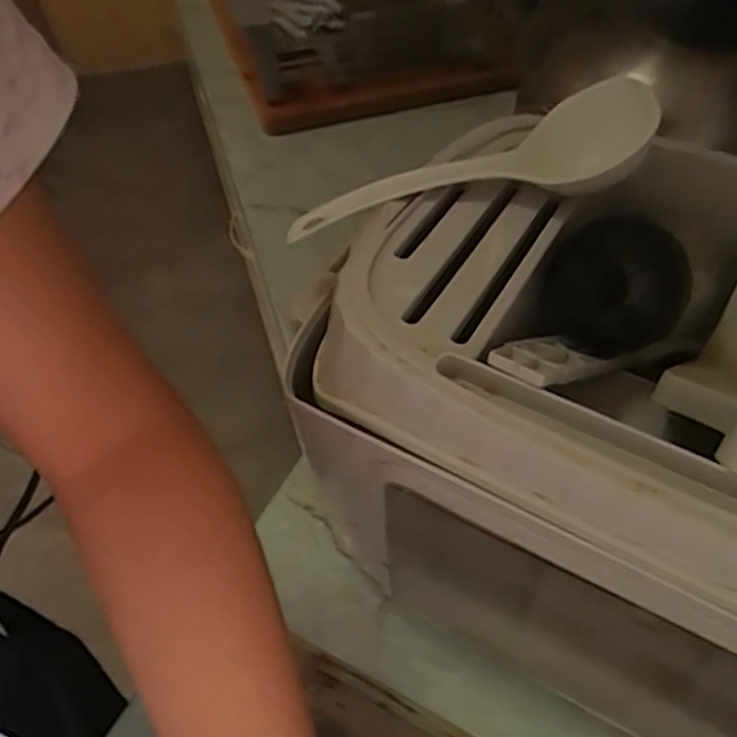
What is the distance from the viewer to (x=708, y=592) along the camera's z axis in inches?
9.44

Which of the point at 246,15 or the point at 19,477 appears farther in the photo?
the point at 19,477

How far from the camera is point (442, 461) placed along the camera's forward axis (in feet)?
0.916

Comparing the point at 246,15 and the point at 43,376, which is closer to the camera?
the point at 43,376

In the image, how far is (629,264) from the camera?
0.305 metres

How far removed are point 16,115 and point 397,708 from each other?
14.51 inches

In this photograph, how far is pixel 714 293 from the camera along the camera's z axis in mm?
364

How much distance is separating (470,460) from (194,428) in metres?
0.118

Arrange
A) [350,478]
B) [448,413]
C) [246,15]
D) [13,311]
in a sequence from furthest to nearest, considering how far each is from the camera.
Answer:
[246,15] > [350,478] > [448,413] > [13,311]

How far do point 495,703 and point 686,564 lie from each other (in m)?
0.228

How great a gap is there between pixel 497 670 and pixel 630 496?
233mm

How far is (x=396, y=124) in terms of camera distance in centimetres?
74.2

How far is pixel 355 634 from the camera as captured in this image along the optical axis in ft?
1.504

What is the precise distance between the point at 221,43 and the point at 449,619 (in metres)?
0.847

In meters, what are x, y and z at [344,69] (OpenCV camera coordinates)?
(-0.028, -0.346, 0.824)

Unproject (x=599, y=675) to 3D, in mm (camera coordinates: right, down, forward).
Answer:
(116, 154, 356)

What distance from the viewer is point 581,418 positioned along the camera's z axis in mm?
263

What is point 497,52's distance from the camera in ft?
2.441

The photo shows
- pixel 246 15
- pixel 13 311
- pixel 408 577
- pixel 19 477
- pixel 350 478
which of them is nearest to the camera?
pixel 13 311

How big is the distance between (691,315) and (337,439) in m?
0.199

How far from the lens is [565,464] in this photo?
25.1cm

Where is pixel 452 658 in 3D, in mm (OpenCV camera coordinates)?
(52, 178, 437)

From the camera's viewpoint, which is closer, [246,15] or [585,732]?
[585,732]
